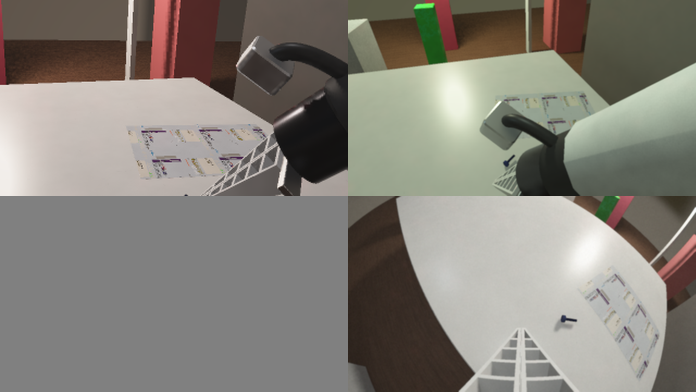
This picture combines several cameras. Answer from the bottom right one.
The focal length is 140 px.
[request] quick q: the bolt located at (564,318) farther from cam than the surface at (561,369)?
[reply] yes
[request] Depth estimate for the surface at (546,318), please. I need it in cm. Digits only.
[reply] 25.4
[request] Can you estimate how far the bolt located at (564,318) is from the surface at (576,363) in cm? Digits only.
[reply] 8.9
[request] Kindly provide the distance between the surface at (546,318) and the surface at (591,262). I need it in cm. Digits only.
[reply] 23.9
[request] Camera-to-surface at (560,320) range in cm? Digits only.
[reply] 25.6
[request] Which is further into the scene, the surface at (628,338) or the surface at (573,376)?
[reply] surface at (628,338)
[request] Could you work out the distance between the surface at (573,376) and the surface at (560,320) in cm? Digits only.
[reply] 11.1
